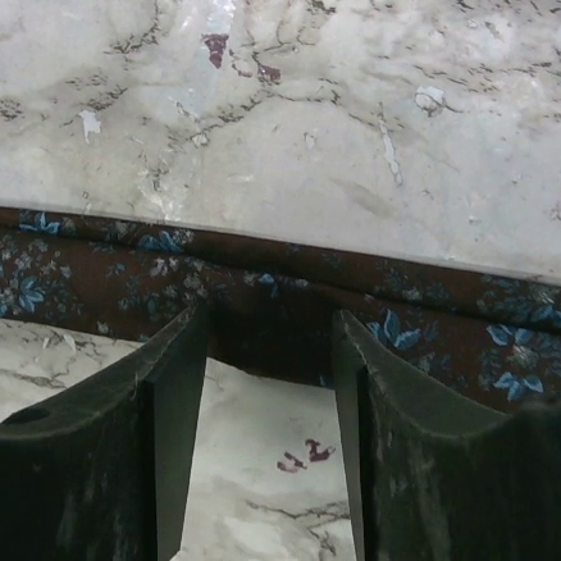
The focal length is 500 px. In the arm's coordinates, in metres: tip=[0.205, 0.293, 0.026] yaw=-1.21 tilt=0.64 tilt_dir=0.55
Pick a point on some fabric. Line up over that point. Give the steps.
Fabric: pixel (507, 342)
Spot straight below the gripper: (270, 319)
Gap right in the image ≈ 0.069 m
Gap up in the image ≈ -0.004 m
Image right, in the arm's axes = (cos(yaw), sin(yaw)) = (cos(-1.21), sin(-1.21)) = (0.353, -0.936)
Image up, in the arm's axes = (-sin(yaw), cos(yaw)) = (0.936, 0.353)
Move = gap right * image right + gap up * image up = 0.069 * (0.353, -0.936) + (-0.004) * (0.936, 0.353) = (0.021, -0.066) m
Goal = tip + move = (0.205, 0.293) + (0.021, -0.066) = (0.226, 0.227) m
Distance to move = sqrt(0.021^2 + (-0.066)^2) = 0.069 m
Lined up before moving (within 0.02 m)? 0.069 >= 0.02, so no
